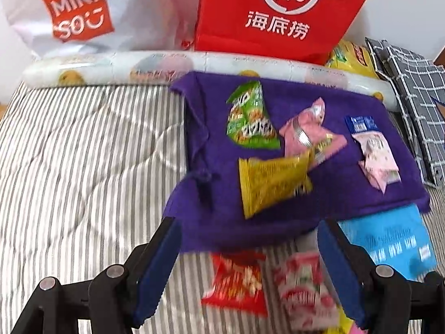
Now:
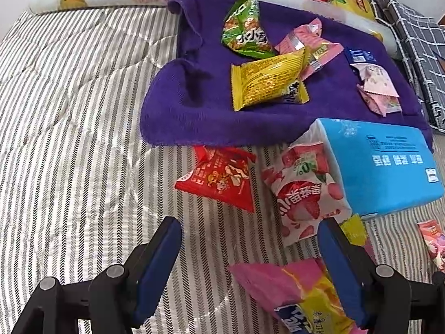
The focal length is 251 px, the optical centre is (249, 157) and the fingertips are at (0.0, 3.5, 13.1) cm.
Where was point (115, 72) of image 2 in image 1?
[127, 171]
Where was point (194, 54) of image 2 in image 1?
[203, 153]
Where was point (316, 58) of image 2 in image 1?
[320, 151]
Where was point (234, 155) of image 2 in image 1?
[247, 260]
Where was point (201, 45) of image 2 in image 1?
[207, 139]
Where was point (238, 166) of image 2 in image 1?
[252, 275]
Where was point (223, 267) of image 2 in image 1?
out of view
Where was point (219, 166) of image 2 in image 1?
[236, 281]
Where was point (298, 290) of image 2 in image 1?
out of view
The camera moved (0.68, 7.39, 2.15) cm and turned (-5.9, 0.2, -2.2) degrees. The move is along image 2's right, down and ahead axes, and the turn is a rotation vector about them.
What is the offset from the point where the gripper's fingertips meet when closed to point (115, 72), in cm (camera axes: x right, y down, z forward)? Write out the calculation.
Match in image 1: (127, 171)
Lens distortion: too large to triangulate
Estimated depth ≈ 22.4 cm
Right of the camera ≈ -13.9 cm
Down from the camera ≈ -8.9 cm
Offset = (right, down, depth) - fingertips = (-13.9, -8.9, 22.4) - (0.0, 3.5, 13.1) = (-13.9, -12.4, 9.3) cm
Is that point where the fingertips would close? no
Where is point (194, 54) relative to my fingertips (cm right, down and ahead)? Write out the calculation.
Match in image 1: (203, 153)
Lens distortion: too large to triangulate
Estimated depth ≈ 25.0 cm
Right of the camera ≈ -5.9 cm
Down from the camera ≈ -11.0 cm
Offset = (right, down, depth) - fingertips = (-5.9, -11.0, 25.0) - (0.0, 3.5, 13.1) = (-5.9, -14.5, 11.9) cm
Is that point where the fingertips would close? no
